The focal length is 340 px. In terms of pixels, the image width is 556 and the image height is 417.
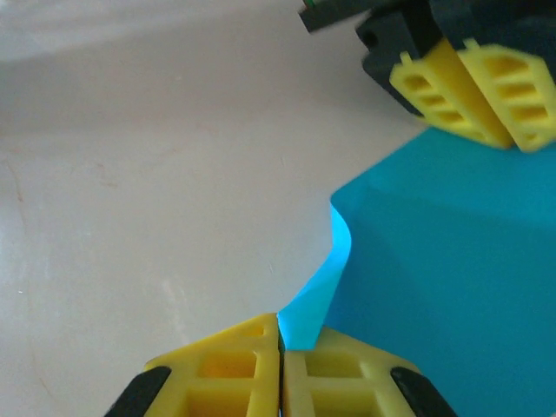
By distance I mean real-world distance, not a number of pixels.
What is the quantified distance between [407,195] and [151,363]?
11.2 centimetres

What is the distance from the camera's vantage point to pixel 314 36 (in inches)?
7.39

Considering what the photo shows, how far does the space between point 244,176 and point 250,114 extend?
0.120 feet

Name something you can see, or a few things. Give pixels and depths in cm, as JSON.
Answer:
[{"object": "sheet", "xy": [452, 261], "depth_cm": 12.5}]

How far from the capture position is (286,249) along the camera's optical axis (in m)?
0.142

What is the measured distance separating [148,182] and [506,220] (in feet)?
0.522

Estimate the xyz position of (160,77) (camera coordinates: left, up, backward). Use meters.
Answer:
(0.070, 0.079, -0.204)

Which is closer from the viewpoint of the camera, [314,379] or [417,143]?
[314,379]

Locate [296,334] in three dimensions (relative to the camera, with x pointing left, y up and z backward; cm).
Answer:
(-0.5, -2.9, -7.8)

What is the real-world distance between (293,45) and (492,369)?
0.571 ft

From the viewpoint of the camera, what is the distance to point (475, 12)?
81 millimetres

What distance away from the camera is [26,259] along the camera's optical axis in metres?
0.174

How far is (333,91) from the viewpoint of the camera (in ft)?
0.555

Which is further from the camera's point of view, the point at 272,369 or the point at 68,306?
the point at 68,306

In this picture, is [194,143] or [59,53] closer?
[194,143]

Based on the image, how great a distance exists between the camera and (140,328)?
0.143m

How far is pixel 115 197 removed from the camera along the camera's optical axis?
17.5 centimetres

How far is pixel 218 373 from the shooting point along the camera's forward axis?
2.91 inches
